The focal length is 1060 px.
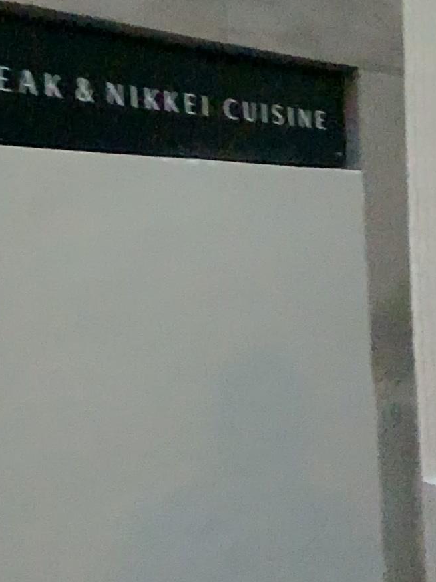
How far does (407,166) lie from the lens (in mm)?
3281

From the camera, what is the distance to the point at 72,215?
232 cm

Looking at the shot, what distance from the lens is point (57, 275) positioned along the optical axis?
229cm

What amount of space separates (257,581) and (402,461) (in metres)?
0.70

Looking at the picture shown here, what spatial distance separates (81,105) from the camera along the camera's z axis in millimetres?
2411

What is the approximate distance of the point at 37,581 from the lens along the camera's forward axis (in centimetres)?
222

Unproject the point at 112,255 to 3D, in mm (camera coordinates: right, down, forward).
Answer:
(-240, -79, 2403)

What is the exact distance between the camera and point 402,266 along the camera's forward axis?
324 cm

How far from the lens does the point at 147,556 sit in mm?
2452

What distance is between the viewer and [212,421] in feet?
8.61

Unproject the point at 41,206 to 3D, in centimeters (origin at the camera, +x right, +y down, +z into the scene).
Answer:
(-38, -18, 226)

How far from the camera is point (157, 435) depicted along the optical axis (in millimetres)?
2488

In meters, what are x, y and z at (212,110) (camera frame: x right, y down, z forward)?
(-0.01, -0.46, 2.71)
